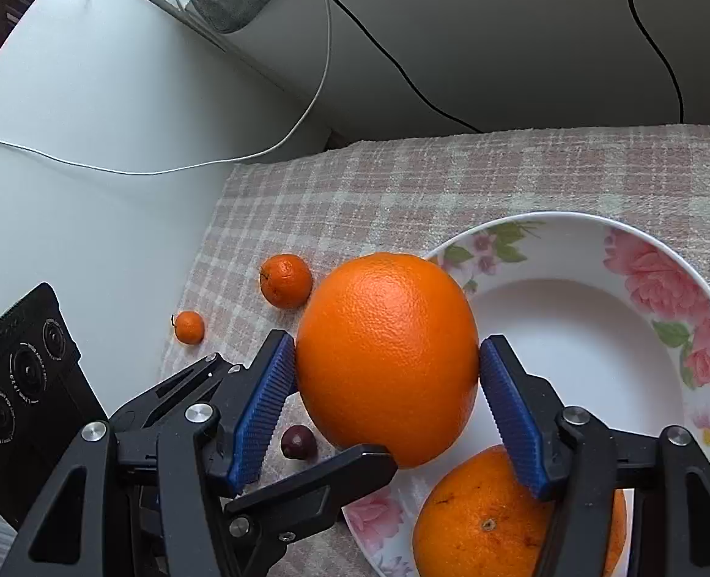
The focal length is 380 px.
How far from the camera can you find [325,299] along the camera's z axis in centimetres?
11.9

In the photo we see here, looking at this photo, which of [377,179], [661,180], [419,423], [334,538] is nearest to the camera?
[419,423]

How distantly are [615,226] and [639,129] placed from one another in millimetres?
86

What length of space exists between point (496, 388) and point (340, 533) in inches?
6.36

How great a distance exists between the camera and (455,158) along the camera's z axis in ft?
0.734

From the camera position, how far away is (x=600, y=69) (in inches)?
8.53

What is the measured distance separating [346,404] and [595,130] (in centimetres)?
18.8

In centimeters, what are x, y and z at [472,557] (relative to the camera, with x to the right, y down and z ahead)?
(3.1, 7.9, 8.4)

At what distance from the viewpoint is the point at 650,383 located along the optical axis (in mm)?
106

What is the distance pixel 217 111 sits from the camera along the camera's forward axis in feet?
1.495

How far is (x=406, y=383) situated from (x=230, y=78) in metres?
0.512

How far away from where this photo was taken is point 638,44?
0.566ft

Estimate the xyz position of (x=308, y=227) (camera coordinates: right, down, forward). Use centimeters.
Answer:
(-3.9, -5.0, 30.9)

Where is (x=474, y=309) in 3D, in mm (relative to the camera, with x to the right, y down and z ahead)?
(54, 10, 166)

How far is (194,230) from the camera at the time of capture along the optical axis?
1.559 ft

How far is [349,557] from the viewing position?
183 mm

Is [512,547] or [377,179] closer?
[512,547]

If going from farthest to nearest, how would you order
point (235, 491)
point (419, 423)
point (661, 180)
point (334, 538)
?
point (334, 538)
point (661, 180)
point (419, 423)
point (235, 491)

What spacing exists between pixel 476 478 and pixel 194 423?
85 mm

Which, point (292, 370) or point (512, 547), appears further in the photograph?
point (292, 370)

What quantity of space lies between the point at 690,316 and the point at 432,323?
0.092 metres

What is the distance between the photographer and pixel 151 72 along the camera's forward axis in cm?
37.9

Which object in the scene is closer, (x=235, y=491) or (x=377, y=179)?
(x=235, y=491)
